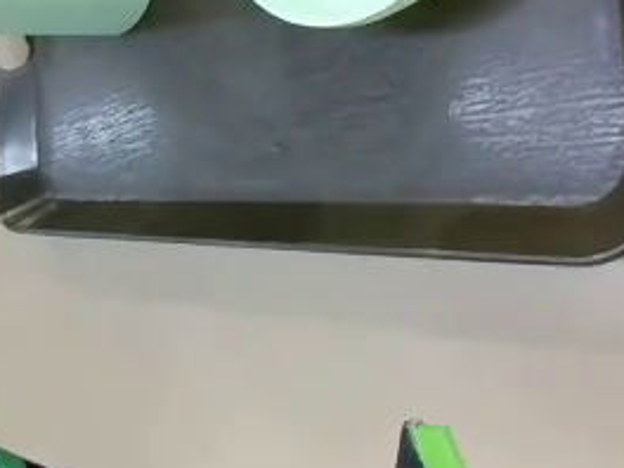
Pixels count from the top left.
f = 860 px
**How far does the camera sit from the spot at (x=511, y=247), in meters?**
0.309 meters

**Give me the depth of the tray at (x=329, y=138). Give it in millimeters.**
379 millimeters

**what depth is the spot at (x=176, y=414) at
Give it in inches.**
18.0 inches

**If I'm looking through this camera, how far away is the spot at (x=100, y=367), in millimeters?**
494 millimeters

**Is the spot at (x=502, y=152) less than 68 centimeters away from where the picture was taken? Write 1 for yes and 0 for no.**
1

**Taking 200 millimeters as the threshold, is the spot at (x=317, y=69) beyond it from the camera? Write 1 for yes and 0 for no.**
1

